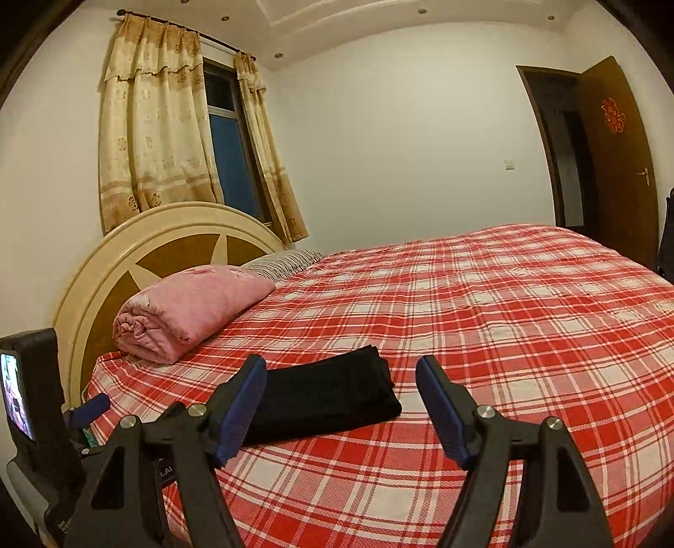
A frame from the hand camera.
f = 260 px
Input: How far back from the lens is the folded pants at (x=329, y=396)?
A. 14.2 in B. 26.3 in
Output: A
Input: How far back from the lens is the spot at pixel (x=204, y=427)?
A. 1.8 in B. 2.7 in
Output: B
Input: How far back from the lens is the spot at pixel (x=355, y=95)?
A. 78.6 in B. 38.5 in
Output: A
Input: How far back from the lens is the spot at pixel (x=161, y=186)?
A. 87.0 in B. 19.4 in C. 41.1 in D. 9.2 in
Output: C
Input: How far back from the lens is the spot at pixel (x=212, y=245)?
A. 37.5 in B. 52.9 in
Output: B
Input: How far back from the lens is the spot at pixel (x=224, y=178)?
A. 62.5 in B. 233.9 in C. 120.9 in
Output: A
